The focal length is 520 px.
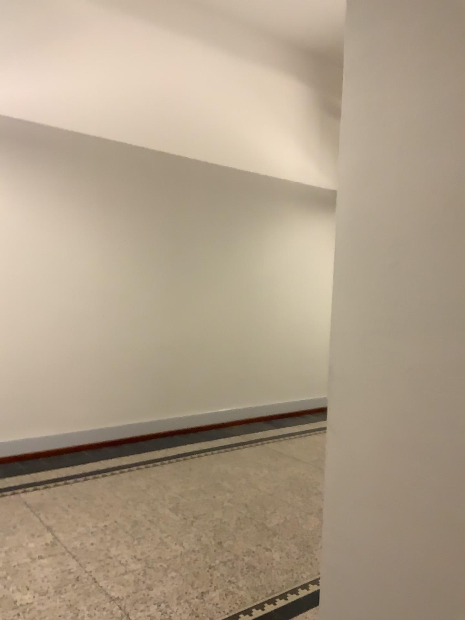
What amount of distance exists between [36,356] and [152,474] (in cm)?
151

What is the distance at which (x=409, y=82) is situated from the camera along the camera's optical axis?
5.51 feet

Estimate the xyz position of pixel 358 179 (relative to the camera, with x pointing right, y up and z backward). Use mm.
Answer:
(448, 438, -1838)

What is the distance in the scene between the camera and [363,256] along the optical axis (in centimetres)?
182

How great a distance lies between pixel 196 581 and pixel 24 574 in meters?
0.92

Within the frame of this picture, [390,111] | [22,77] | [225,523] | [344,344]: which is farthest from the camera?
[22,77]

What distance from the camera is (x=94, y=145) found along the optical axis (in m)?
4.98

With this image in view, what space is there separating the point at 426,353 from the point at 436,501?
44 centimetres

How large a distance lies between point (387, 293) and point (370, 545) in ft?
2.80

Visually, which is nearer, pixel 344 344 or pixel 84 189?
pixel 344 344

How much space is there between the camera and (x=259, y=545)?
126 inches

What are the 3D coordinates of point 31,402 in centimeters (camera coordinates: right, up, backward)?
(-180, -89, -468)

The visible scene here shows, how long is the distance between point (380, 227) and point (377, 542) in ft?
3.47

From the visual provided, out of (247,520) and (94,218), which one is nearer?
(247,520)

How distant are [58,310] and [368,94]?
370cm

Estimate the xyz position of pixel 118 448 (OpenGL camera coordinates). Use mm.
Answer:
(-1069, -1371, -4930)

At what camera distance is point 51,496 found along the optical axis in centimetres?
376

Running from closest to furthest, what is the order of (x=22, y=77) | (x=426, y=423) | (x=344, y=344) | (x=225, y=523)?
(x=426, y=423)
(x=344, y=344)
(x=225, y=523)
(x=22, y=77)

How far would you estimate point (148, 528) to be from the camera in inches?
131

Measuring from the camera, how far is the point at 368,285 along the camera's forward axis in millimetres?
1799

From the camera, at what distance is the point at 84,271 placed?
4.92 metres

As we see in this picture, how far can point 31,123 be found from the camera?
4574 millimetres

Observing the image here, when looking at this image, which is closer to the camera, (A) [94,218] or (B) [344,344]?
(B) [344,344]
